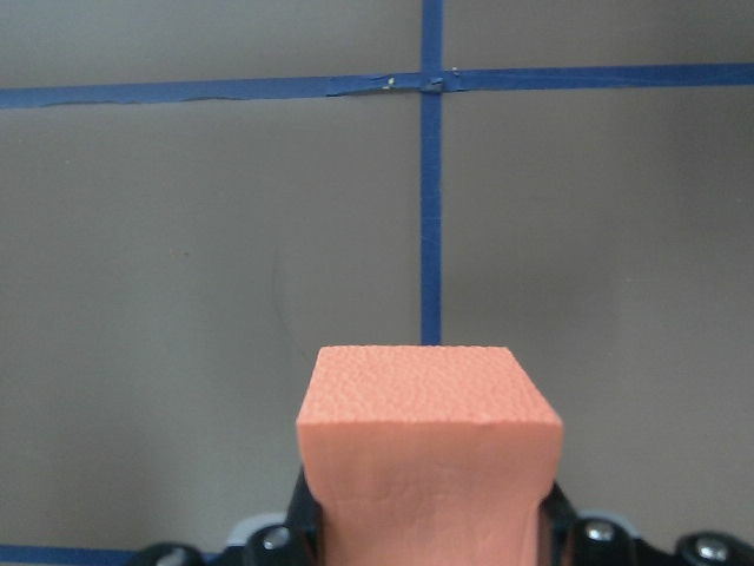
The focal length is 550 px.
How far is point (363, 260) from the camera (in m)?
0.26
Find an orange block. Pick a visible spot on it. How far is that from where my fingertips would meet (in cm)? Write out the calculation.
Where the fingertips would meet: at (419, 482), depth ≈ 16.0 cm
Orange block: at (430, 442), depth ≈ 12.4 cm
Ahead = object depth − fingertip depth = 12.4 − 16.0 = -3.6 cm
Right of the fingertips ≈ 0.0 cm
Down from the fingertips ≈ -2.2 cm
Total distance = √(ahead² + right² + down²) = √((-3.6)² + 0.0² + (-2.2)²) = 4.2 cm
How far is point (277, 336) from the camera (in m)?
0.27
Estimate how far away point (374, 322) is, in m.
0.27
